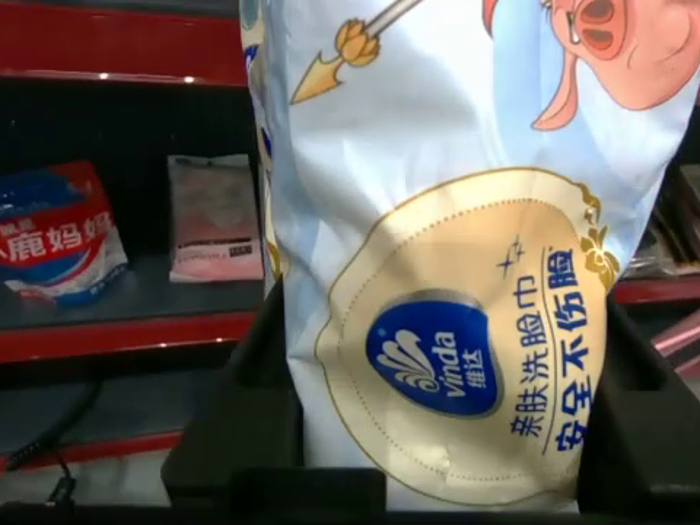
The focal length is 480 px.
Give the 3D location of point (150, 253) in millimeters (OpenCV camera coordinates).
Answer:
(-274, -12, 682)

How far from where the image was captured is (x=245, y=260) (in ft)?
2.150

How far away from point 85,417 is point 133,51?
2.633 ft

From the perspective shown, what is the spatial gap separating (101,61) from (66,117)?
48.4cm

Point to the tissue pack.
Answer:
(467, 292)

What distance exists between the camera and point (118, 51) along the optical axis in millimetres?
302

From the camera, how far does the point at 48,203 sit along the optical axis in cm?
54.0

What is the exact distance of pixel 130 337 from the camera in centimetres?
63.6

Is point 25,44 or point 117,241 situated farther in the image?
point 117,241

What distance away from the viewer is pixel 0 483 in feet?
2.862

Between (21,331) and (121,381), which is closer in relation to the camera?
(21,331)

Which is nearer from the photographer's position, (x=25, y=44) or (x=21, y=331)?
(x=25, y=44)

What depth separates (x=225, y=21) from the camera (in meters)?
0.303

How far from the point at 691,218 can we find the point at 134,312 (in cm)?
92.2

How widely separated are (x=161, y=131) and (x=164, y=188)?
0.290ft

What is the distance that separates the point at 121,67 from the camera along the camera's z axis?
1.006 feet

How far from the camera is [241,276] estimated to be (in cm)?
65.9

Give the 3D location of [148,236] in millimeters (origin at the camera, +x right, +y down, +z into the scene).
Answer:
(-281, -35, 690)
